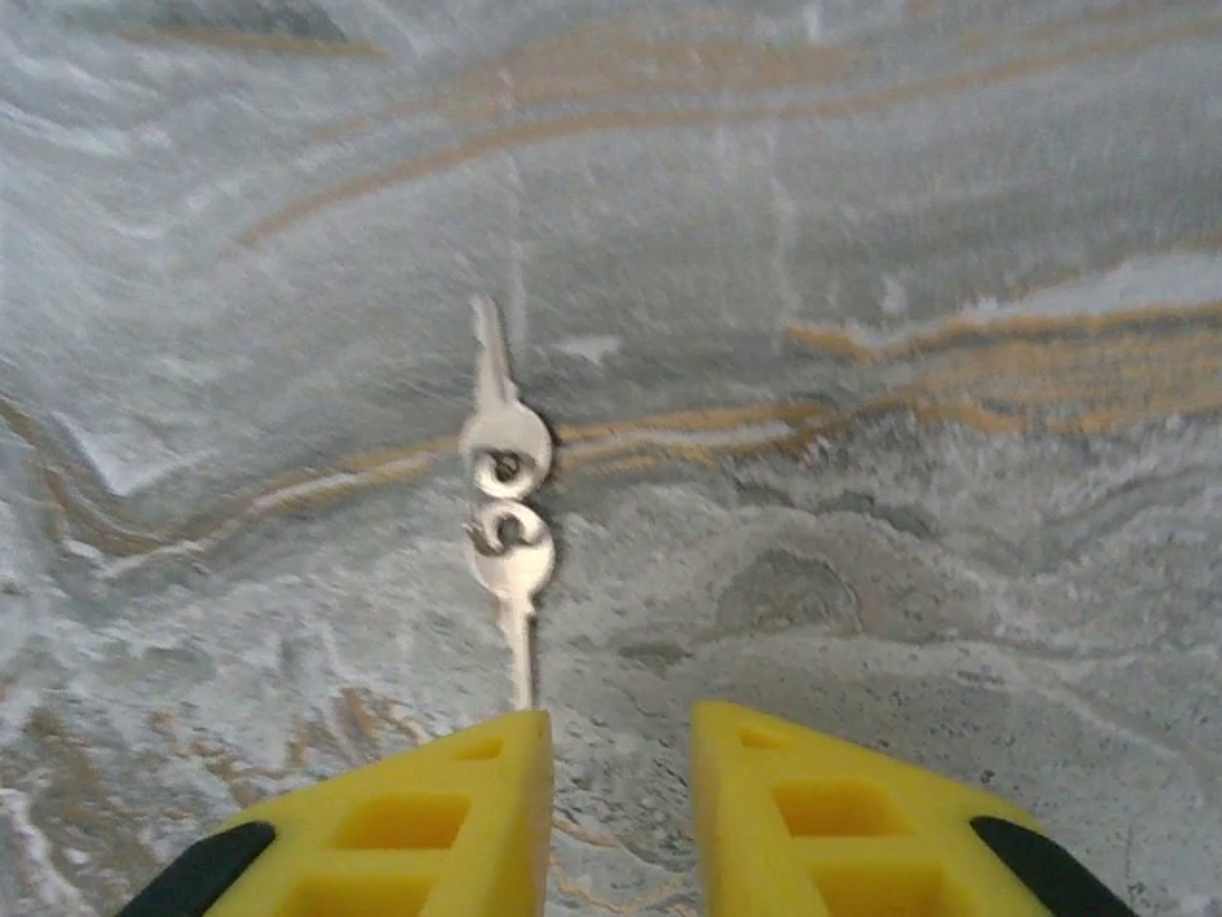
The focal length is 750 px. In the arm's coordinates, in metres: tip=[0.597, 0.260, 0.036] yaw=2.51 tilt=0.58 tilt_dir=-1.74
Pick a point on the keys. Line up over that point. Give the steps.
Keys: pixel (508, 501)
Going straight down, the gripper lands at: (646, 715)
Error right in the image ~ -0.019 m
Error up in the image ~ 0.031 m
Image right, in the arm's axes = (cos(yaw), sin(yaw)) = (cos(2.51), sin(2.51)) = (-0.807, 0.590)
Image up, in the arm's axes = (-sin(yaw), cos(yaw)) = (-0.590, -0.807)
Move = error right * image right + error up * image up = -0.019 * (-0.807, 0.590) + 0.031 * (-0.590, -0.807) = (-0.003, -0.036) m
Target = tip + move = (0.597, 0.260) + (-0.003, -0.036) = (0.594, 0.224) m
Distance to move = sqrt((-0.003)**2 + (-0.036)**2) = 0.036 m
Lined up to begin with (within 0.02 m)? 0.036 >= 0.02, so no
